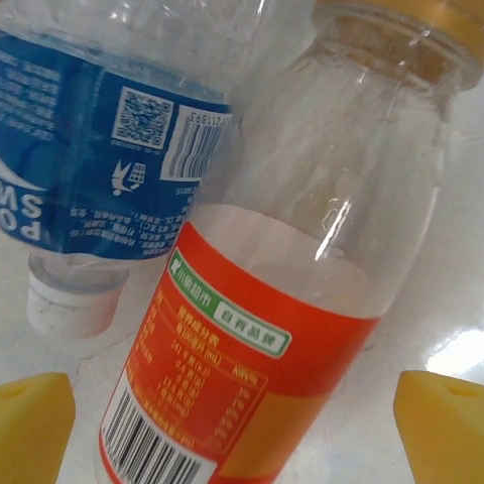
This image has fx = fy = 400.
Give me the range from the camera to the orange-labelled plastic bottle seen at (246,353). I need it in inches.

3 inches

